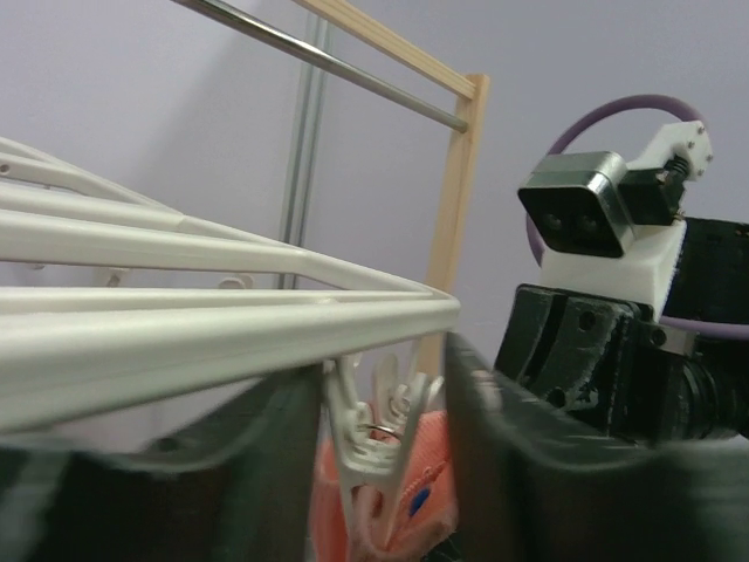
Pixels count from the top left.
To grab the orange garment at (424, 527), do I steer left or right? right
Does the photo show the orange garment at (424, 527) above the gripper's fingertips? no
